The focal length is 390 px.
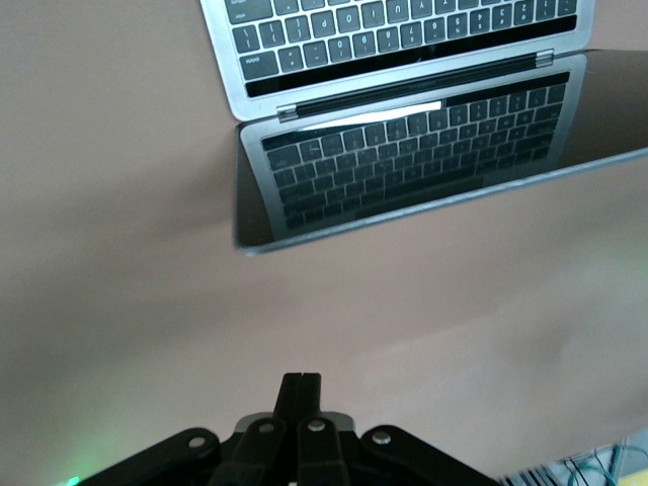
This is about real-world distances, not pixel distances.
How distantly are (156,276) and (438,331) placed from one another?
0.301 metres

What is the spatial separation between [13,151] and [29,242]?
7.3 cm

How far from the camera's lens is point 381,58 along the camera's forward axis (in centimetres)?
30.1

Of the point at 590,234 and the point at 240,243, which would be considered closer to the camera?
the point at 240,243

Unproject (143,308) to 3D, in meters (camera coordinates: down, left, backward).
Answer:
(0.056, 0.169, -0.358)

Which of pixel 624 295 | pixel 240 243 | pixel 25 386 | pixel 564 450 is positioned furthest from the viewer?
pixel 564 450

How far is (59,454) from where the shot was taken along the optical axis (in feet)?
1.348

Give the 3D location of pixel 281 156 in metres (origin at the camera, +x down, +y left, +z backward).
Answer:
(-0.050, 0.025, -0.216)

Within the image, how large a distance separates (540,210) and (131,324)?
0.416m

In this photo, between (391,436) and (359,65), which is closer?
(391,436)

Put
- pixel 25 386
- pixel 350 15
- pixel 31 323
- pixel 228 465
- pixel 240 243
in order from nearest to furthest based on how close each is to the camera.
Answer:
pixel 228 465, pixel 240 243, pixel 350 15, pixel 31 323, pixel 25 386

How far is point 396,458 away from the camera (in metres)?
0.100

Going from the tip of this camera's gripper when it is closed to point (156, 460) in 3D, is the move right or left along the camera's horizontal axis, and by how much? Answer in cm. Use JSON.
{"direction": "left", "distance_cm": 3.4}

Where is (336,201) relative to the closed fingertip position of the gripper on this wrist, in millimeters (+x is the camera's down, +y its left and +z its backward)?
(-80, -14, 10)

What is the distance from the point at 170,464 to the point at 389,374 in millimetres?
384

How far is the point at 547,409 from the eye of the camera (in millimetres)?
549

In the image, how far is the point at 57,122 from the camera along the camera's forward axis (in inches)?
11.11

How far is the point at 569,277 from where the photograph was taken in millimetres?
447

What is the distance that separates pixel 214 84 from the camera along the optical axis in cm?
29.2

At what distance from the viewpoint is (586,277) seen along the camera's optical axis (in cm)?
45.2

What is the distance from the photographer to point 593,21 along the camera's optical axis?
324 mm

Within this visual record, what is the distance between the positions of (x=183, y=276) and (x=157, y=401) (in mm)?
152

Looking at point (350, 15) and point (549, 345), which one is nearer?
point (350, 15)

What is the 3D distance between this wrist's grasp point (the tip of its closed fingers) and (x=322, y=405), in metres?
0.317

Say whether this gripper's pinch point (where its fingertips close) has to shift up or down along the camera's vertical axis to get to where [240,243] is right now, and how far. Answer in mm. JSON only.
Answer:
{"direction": "up", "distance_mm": 64}

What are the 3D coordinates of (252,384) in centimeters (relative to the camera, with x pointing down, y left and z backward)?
(14.8, 8.0, -42.2)

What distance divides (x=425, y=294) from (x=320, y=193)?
28.2 cm
